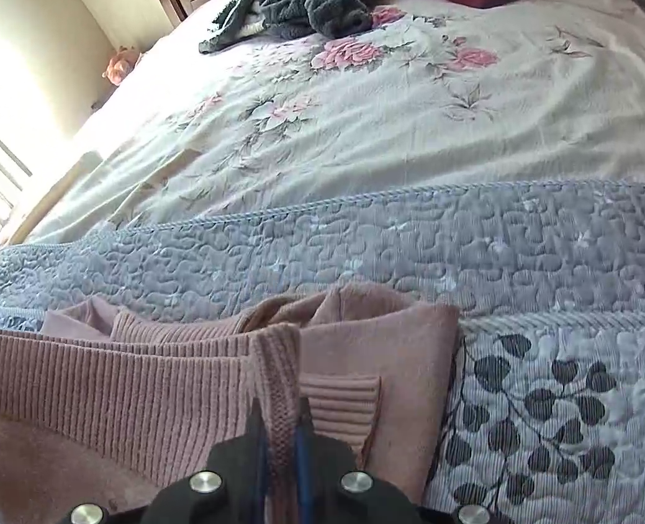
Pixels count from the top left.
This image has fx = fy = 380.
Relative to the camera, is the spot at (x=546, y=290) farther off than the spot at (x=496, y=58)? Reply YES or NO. NO
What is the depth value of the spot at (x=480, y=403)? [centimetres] about 23 centimeters
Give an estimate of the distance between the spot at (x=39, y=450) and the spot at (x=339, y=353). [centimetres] about 22 centimeters
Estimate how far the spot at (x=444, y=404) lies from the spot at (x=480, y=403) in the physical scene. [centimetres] about 3 centimeters
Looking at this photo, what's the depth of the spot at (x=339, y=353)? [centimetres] about 29 centimeters
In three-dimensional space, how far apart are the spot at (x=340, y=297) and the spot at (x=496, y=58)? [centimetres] about 52 centimeters
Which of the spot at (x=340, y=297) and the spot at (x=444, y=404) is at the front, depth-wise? the spot at (x=444, y=404)
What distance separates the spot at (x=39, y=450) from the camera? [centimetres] about 13 centimeters
